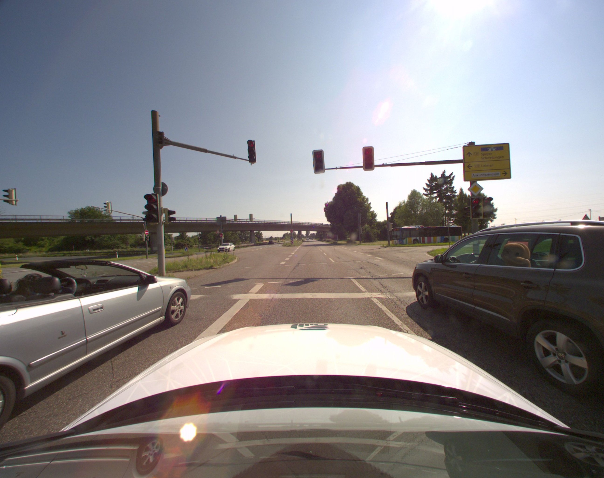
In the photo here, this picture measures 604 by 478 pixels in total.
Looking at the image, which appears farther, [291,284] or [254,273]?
[254,273]

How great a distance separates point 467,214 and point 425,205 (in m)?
13.8

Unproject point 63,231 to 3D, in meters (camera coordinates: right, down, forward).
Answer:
(-43.75, -1.07, 40.73)

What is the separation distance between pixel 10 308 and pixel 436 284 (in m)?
5.51

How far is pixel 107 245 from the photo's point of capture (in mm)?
77194

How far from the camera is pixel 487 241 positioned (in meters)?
3.28

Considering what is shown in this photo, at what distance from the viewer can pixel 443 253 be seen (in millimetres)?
4258

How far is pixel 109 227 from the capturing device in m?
45.4

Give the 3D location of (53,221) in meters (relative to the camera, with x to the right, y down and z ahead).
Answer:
(-42.12, -2.59, 37.68)

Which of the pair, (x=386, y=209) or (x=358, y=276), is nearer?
(x=358, y=276)

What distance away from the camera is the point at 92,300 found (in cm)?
268

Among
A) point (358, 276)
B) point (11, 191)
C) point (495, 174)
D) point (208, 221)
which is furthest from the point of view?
point (208, 221)

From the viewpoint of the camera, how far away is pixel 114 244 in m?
73.7

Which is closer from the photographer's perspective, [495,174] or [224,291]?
[224,291]

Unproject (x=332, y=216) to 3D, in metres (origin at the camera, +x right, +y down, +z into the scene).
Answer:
(6.30, -5.09, 53.95)

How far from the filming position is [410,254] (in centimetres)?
1789

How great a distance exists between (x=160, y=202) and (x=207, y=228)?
5547 centimetres

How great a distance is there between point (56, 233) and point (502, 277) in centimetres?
5987

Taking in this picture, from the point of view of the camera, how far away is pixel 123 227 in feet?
153

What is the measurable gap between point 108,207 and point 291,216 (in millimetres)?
27741

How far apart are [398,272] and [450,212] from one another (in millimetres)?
55929

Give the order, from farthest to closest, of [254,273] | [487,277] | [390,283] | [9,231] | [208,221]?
[208,221] > [9,231] > [254,273] > [390,283] > [487,277]

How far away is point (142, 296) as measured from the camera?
3323mm
